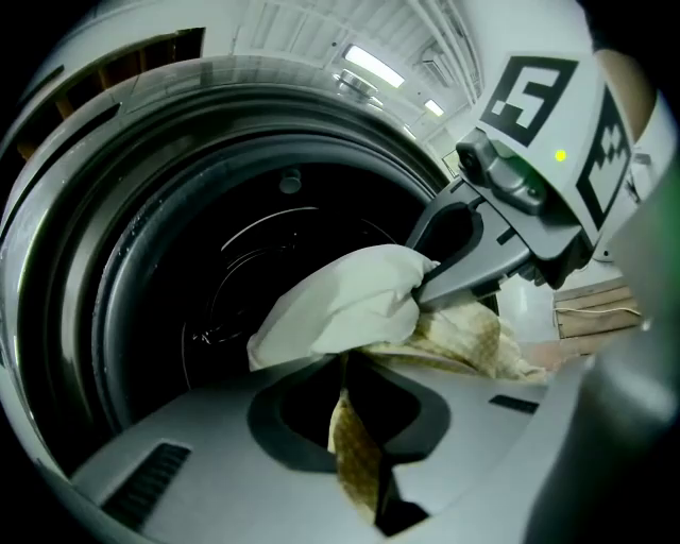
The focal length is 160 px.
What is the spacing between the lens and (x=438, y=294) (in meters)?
0.097

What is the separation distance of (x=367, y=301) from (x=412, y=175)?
150 millimetres

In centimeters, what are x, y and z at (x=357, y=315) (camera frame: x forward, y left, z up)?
(11.2, -1.3, -3.0)

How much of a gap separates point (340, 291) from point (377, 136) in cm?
14.9

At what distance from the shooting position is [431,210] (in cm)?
12.6

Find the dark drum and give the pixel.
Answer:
(245, 255)

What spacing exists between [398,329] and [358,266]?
2.24 inches

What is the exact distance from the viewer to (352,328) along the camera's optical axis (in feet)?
0.358

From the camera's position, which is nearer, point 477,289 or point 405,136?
point 477,289

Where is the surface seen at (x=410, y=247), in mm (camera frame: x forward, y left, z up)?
(143, -67, 25)

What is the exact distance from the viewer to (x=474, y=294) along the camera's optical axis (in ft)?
0.286

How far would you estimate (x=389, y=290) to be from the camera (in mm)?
118

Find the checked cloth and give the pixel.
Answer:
(355,469)

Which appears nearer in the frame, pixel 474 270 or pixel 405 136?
pixel 474 270

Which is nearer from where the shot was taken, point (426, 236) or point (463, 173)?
point (463, 173)

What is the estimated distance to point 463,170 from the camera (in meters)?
0.092

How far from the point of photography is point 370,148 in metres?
0.122

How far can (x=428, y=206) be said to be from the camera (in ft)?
0.427

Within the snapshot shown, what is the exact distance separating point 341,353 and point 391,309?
4.8 centimetres
